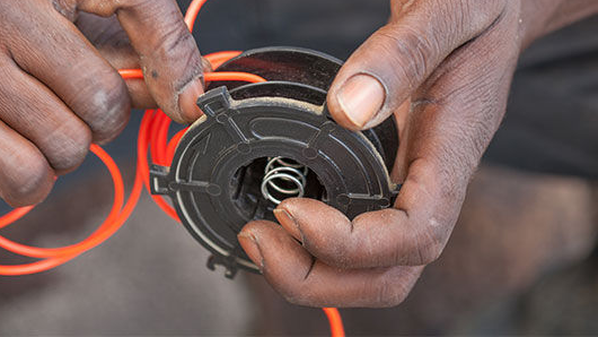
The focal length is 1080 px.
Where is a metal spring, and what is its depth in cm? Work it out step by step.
Pixel: (283, 180)
Edges: (261, 192), (305, 166)
Size in the image = sqrt((305 - 261)^2 + (192 - 166)^2) = 51 px
Actual size: about 1.7 cm
Distance = focal length * actual size / size in the image = 1080 * 1.7 / 51 = 36.0 cm
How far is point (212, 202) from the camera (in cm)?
34.5
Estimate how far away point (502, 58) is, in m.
0.364
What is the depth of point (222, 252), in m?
0.358
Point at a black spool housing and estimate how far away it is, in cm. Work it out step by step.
Pixel: (264, 136)
Edges: (154, 192), (390, 118)
Size in the image = sqrt((390 - 154)^2 + (192 - 118)^2) = 247 px
Actual size: about 7.7 cm
Distance = focal length * actual size / size in the image = 1080 * 7.7 / 247 = 33.7 cm
